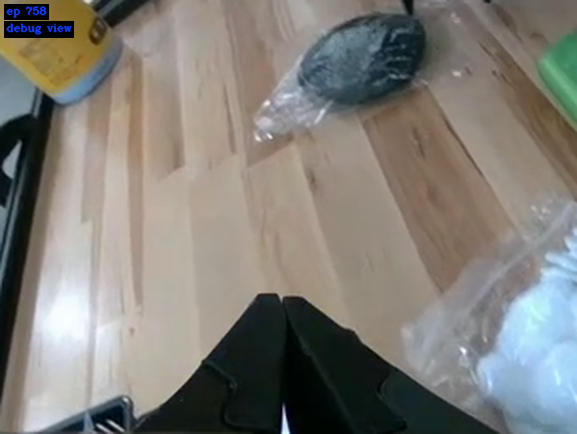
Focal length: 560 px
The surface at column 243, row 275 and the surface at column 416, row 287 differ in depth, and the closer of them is the surface at column 416, row 287.
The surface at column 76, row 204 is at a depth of 0.492 m.
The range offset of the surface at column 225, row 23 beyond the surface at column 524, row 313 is 0.304 m.
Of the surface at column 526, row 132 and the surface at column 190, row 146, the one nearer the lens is the surface at column 526, row 132.
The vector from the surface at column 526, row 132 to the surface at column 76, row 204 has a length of 0.374 m.
